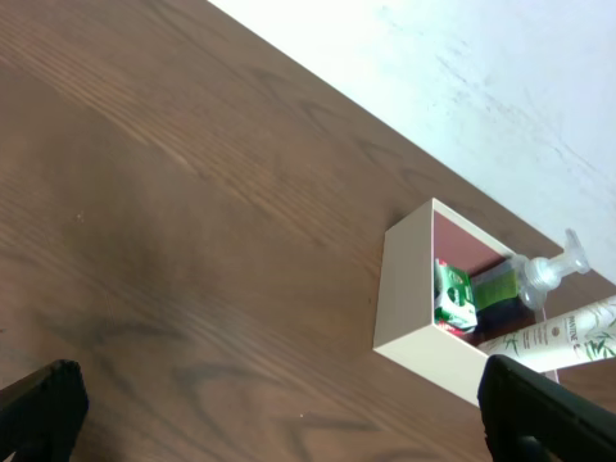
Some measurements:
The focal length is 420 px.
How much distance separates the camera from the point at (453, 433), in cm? I'd estimate 49 centimeters.
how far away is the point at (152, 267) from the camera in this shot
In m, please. I'd estimate 0.38 meters.
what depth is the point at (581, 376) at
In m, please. About 0.70 meters from the camera.
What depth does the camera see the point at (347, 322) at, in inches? The point at (347, 322) sits about 19 inches away.
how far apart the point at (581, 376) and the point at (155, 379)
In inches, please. Looks like 27 inches.
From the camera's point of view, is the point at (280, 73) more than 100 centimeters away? no
